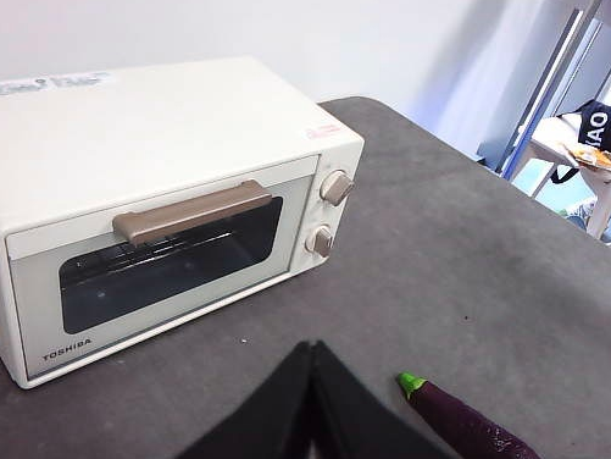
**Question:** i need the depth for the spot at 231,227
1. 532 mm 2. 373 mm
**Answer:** 1. 532 mm

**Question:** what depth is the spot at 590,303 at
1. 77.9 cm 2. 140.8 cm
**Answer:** 1. 77.9 cm

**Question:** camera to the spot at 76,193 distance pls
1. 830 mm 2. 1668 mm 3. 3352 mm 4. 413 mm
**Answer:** 4. 413 mm

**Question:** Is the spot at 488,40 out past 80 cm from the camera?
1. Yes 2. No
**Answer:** 1. Yes

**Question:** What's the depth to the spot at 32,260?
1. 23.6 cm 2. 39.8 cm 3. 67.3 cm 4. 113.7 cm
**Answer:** 2. 39.8 cm

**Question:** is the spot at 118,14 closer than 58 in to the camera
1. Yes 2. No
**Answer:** 1. Yes

